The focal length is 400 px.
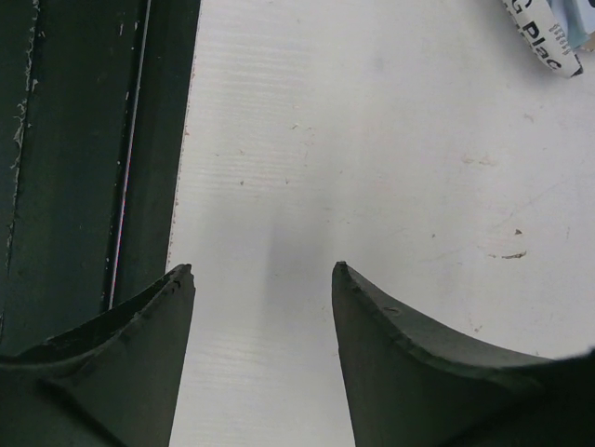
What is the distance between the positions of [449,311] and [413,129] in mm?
124

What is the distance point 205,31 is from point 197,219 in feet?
0.389

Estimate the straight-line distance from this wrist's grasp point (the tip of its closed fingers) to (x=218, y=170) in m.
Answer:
0.123

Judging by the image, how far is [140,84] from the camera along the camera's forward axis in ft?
0.811

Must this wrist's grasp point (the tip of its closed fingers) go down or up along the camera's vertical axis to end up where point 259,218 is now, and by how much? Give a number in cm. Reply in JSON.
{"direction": "up", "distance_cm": 2.2}

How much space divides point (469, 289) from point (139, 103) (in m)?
0.249

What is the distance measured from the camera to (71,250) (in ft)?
0.796

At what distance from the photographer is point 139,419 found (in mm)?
81

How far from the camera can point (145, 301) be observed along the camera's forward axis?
0.331 ft

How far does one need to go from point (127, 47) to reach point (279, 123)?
107mm

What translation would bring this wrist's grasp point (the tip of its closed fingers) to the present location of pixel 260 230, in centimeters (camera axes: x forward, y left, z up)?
(11.0, 1.1, 1.5)

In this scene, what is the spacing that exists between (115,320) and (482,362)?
2.88 inches

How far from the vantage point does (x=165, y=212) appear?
0.823 ft

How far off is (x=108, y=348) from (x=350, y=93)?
0.231 metres

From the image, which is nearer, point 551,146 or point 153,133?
point 153,133

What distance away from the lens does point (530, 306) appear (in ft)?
0.938

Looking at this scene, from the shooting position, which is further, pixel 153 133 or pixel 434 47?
pixel 434 47

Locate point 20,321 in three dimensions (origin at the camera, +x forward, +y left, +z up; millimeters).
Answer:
(238, 175, -62)

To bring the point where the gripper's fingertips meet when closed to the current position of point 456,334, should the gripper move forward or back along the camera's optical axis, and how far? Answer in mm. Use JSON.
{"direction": "back", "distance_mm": 60}

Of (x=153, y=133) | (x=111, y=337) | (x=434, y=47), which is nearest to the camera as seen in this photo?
(x=111, y=337)

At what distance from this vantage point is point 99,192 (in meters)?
0.245

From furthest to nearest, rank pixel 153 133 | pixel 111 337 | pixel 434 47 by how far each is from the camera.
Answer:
pixel 434 47, pixel 153 133, pixel 111 337

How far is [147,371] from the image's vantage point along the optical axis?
0.285 ft

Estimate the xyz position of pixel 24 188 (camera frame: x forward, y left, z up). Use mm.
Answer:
(237, 171, 22)

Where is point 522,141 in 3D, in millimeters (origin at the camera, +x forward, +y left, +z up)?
(281, -150, 55)

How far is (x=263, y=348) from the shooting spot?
0.261 meters

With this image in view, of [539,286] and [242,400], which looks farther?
[539,286]
